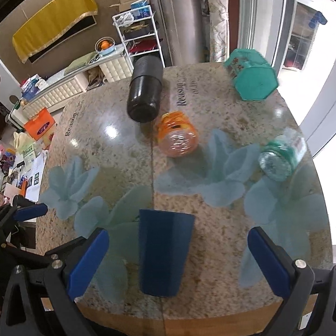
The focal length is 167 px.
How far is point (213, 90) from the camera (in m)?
0.350
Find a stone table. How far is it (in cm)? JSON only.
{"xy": [231, 239], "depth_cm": 23.8}
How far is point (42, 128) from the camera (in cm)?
64.9
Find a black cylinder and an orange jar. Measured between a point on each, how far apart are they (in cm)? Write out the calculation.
Black cylinder: pixel (145, 91), depth ≈ 28.9 cm
Orange jar: pixel (177, 135), depth ≈ 24.6 cm
Difference in the image plane ≈ 12.6 cm
Depth difference = 28.9 - 24.6 = 4.3 cm
Distance = sqrt(difference in the image plane^2 + depth difference^2) = sqrt(12.6^2 + 4.3^2) = 13.3 cm
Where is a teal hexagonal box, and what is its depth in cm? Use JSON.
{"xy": [253, 74], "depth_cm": 25.9}
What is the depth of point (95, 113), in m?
0.382
